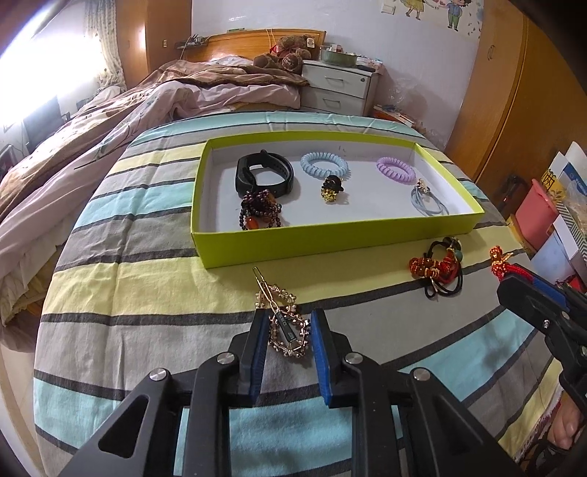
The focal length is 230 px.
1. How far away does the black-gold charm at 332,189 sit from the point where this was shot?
7.6 in
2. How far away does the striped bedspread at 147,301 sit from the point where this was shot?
5.0 in
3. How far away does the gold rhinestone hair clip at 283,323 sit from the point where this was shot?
5.0 in
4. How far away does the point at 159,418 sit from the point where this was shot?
1.8 in
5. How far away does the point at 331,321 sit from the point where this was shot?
5.3 in
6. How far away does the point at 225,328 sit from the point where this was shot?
4.9 in
